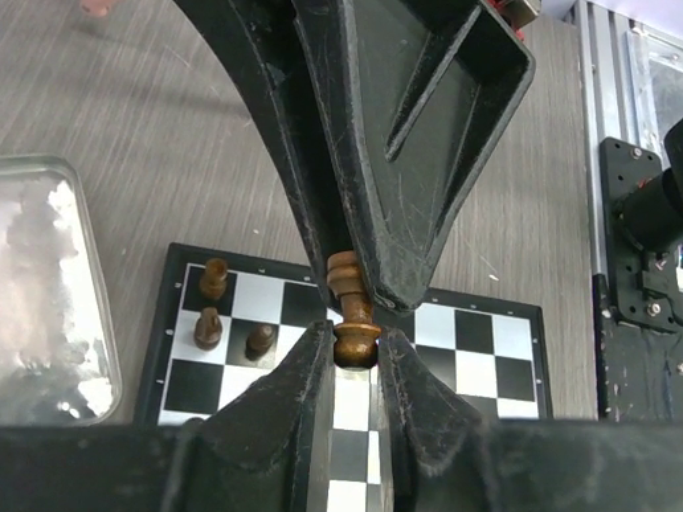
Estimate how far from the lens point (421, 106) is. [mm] 143 mm
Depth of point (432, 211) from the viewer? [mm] 144 mm
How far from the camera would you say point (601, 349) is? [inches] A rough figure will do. 18 in
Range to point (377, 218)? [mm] 132 mm
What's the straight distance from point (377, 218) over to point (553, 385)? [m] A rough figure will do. 0.36 m
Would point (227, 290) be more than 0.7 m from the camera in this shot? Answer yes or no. no
